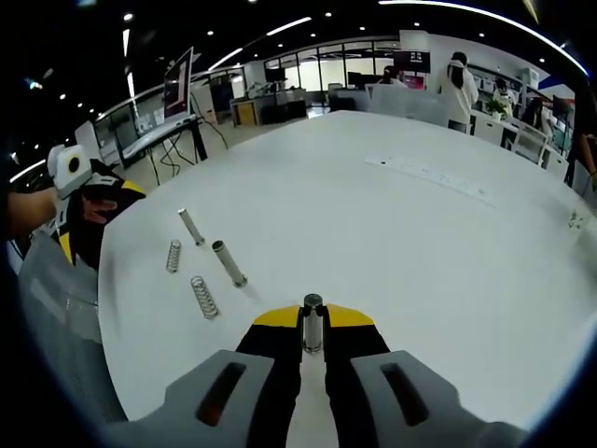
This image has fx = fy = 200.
the spot at (x=388, y=231) distance from lens = 232 mm
the spot at (x=416, y=148) depth from viewpoint = 455 mm
camera proximity the spot at (x=254, y=315) vs the spot at (x=274, y=94) = the spot at (x=254, y=315)
the spot at (x=159, y=315) depth (from camera) = 164 mm
the spot at (x=388, y=231) distance from the spot at (x=416, y=148) = 366 mm
depth to the spot at (x=461, y=268) = 170 mm
Distance (the spot at (x=254, y=315), the spot at (x=461, y=268)) = 229 mm
the spot at (x=289, y=175) depth (from camera) = 384 mm
